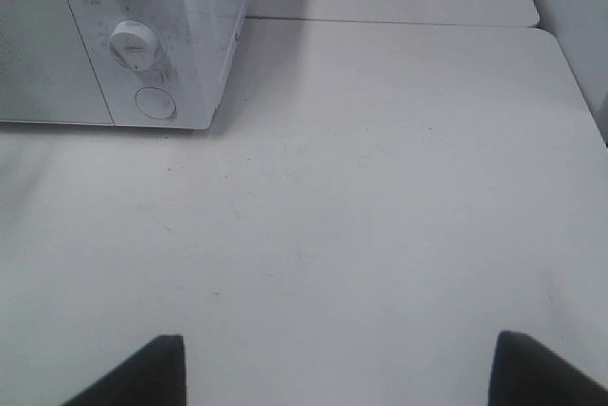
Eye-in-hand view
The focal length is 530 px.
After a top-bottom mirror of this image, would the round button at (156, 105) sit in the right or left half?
Left
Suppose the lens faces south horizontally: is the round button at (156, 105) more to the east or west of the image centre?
East
